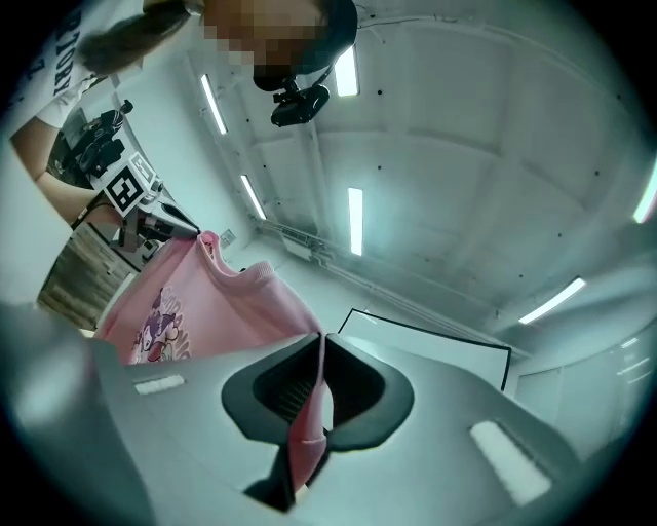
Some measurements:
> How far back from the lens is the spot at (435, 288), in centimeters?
approx. 295 centimetres
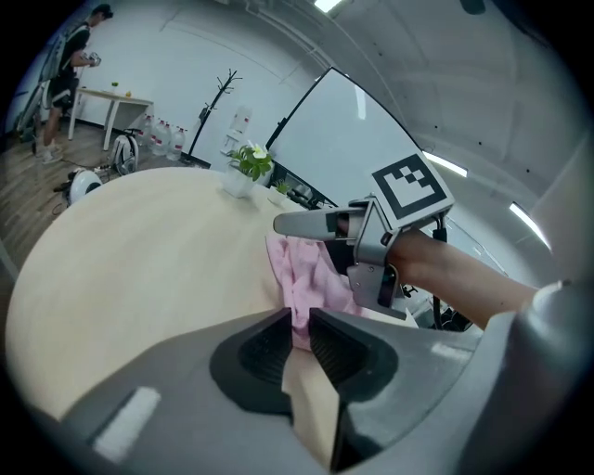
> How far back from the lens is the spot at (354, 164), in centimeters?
approx. 97 centimetres
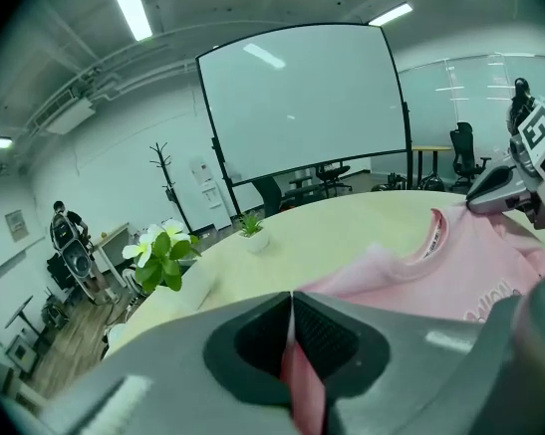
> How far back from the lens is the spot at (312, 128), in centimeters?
approx. 76 centimetres
